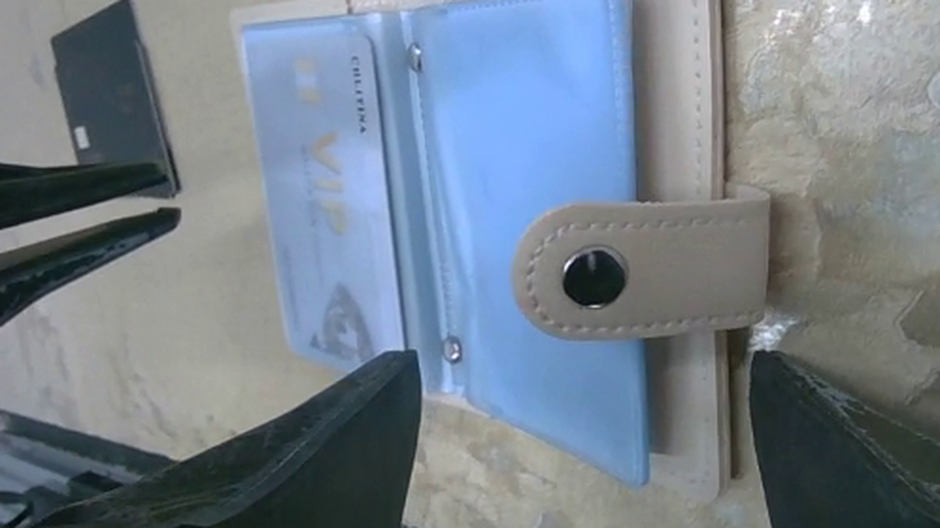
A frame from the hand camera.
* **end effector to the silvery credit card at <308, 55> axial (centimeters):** 8.8
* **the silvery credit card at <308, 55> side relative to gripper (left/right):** left
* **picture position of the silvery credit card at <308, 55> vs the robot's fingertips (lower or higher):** higher
